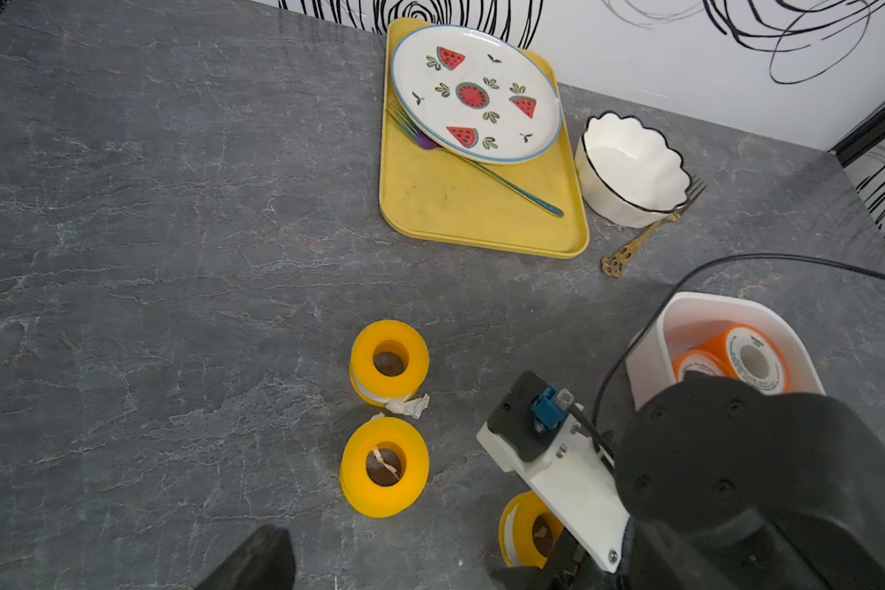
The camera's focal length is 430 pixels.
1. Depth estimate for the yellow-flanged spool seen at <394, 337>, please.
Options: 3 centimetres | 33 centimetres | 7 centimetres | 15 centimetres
33 centimetres
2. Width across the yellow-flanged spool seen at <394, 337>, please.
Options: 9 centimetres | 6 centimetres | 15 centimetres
6 centimetres
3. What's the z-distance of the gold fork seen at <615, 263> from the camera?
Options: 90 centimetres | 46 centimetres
46 centimetres
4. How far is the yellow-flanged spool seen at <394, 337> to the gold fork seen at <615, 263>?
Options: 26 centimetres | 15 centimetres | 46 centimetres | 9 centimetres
26 centimetres
